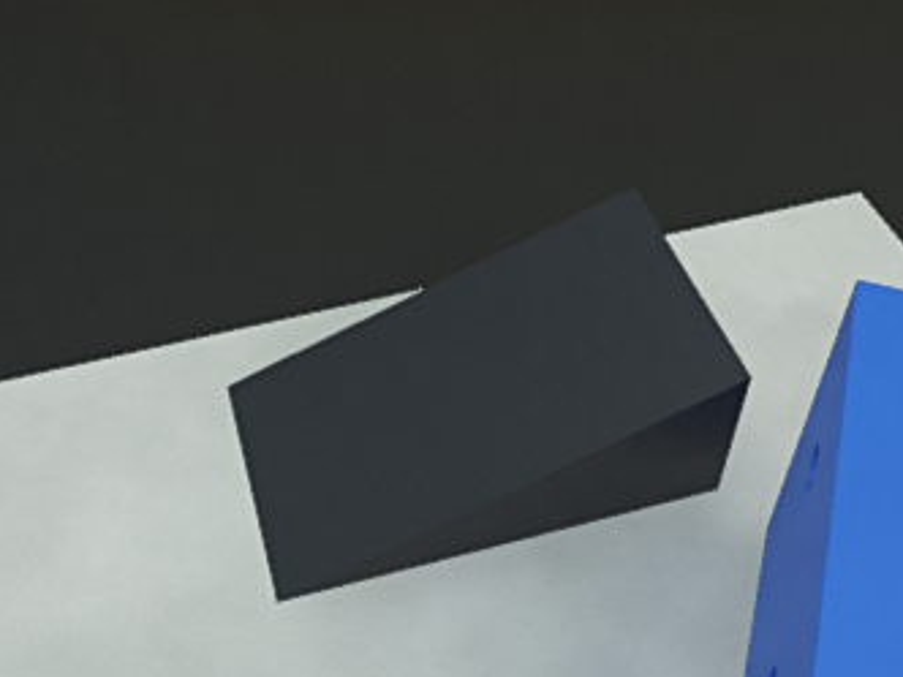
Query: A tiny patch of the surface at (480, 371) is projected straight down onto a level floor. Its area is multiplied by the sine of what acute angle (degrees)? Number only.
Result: 69
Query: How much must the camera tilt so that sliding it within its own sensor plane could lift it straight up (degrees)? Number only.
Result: 49
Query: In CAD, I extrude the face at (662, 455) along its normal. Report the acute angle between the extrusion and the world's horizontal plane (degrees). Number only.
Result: 0
